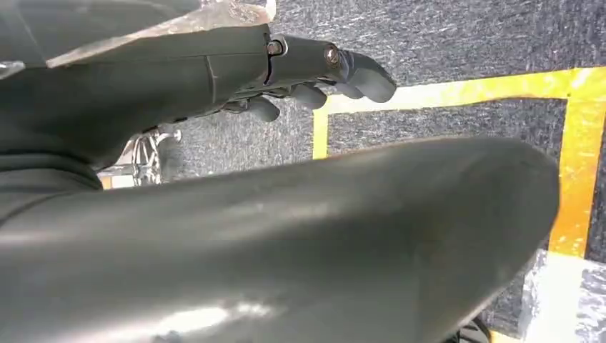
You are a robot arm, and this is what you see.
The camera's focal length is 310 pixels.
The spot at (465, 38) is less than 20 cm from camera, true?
No
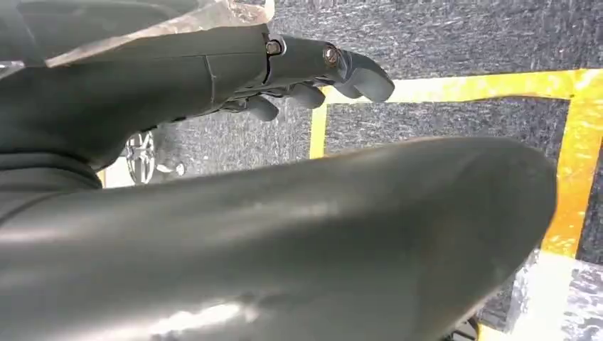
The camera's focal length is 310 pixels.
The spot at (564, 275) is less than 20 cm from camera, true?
No
